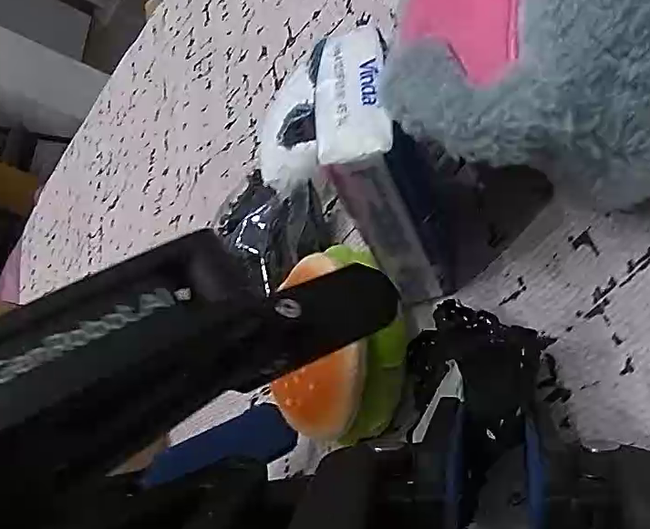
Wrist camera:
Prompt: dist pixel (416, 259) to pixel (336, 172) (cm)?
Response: 4.0 centimeters.

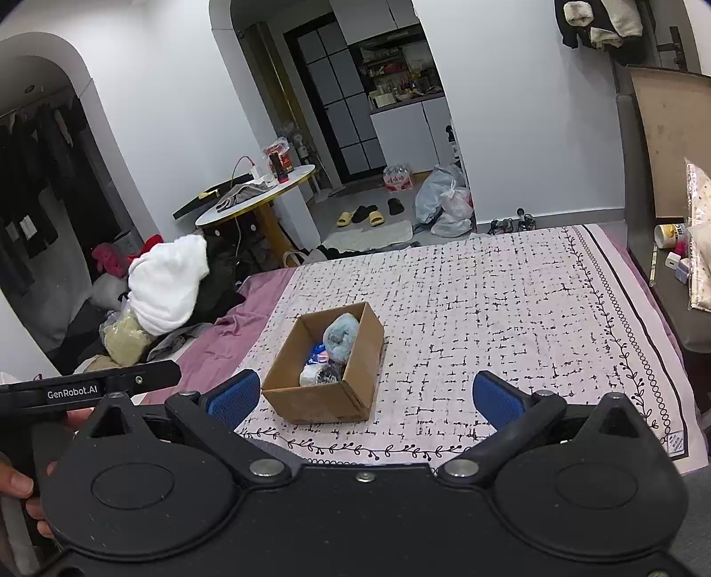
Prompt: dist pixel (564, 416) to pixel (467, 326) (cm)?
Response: 53.6 centimeters.

